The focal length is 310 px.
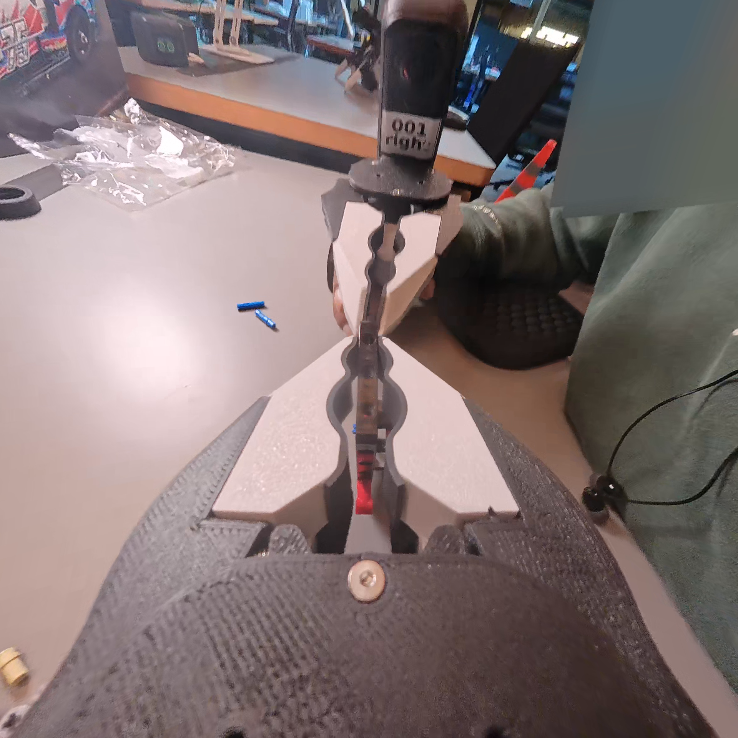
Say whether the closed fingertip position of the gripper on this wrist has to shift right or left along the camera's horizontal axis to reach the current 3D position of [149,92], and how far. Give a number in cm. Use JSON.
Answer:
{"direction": "left", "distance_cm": 35.6}

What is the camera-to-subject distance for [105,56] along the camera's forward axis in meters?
0.423

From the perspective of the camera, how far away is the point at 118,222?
0.327 meters

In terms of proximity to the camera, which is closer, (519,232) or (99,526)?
(99,526)

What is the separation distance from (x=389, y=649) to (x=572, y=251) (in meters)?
0.421

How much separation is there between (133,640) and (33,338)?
10.59 inches

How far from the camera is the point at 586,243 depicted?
328 mm

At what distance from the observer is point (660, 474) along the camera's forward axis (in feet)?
0.623

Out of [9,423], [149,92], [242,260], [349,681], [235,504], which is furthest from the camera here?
[149,92]

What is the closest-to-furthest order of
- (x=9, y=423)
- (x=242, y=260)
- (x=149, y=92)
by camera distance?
(x=9, y=423) < (x=242, y=260) < (x=149, y=92)

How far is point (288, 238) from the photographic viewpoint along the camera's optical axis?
371mm

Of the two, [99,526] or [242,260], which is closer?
[99,526]

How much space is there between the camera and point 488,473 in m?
0.072

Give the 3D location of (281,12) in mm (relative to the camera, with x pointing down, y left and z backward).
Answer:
(-4786, 1179, -4156)

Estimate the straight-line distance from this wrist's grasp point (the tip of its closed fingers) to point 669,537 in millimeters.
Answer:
212

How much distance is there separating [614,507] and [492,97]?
4.330 ft

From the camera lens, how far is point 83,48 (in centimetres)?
39.8

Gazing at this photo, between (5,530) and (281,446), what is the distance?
0.169 meters

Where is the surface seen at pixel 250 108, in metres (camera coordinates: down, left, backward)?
(-0.426, 0.195, -0.507)

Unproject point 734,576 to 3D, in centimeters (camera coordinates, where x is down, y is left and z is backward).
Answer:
(10.1, -17.7, -15.0)

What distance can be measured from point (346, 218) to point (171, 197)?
323mm

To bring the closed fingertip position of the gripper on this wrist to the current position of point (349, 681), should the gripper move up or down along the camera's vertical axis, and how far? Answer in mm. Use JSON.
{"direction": "down", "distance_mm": 55}

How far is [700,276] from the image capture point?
200mm

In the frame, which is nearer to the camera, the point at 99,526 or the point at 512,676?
the point at 512,676

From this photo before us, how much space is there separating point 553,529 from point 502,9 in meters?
6.173

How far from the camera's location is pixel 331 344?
268 mm

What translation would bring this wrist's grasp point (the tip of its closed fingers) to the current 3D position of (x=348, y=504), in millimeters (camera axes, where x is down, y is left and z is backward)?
(93, 12, -27)
